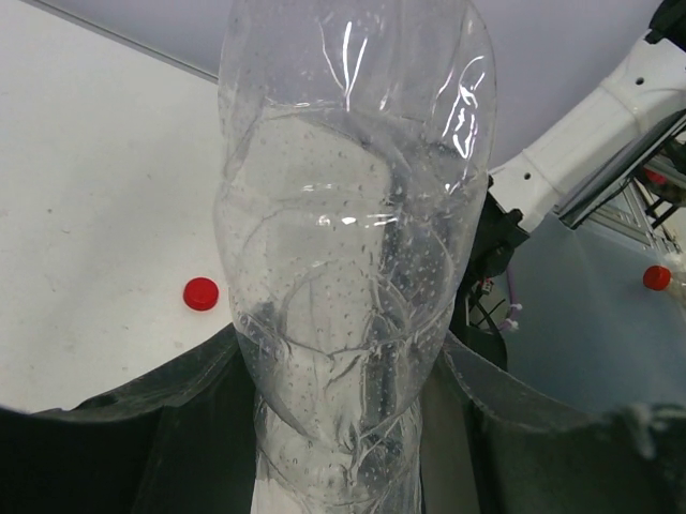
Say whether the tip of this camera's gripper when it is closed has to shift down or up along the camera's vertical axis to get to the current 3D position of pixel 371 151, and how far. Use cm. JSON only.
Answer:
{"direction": "up", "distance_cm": 3.7}

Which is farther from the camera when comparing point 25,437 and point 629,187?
point 629,187

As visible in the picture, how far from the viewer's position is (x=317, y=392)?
0.085 meters

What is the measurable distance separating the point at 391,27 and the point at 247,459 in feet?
0.319

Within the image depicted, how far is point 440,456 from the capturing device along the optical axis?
3.54 inches

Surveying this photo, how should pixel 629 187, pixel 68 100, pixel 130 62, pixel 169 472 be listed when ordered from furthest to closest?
pixel 629 187, pixel 130 62, pixel 68 100, pixel 169 472

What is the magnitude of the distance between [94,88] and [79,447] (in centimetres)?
63.8

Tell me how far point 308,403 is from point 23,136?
543 millimetres

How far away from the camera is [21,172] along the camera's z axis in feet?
1.525

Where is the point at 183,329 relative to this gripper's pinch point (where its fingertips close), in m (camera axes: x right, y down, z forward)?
(-0.144, 0.047, 0.275)

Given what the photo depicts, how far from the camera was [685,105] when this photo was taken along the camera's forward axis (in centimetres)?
38.3

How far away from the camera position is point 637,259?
0.812 metres

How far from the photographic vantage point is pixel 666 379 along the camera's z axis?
2.078ft

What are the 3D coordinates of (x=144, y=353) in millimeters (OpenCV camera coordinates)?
(-169, 83, 397)

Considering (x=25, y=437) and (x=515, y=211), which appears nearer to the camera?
(x=25, y=437)

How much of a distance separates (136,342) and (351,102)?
0.381 meters

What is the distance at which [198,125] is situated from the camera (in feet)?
1.982

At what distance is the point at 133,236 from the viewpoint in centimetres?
46.6

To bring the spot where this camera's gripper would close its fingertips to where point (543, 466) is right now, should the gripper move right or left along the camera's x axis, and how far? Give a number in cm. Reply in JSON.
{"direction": "right", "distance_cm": 2.2}

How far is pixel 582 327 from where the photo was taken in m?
0.636

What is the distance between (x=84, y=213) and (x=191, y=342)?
17.3cm

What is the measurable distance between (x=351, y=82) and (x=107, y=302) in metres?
0.400

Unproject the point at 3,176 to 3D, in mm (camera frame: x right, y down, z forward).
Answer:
(-327, -78, 455)

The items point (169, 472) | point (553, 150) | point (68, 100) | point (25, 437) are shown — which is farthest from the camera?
point (68, 100)

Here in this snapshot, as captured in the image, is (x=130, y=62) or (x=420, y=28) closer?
(x=420, y=28)

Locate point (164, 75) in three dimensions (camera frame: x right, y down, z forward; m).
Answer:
(-0.244, -0.249, 0.643)

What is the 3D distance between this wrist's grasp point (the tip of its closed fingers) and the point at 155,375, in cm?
6.9
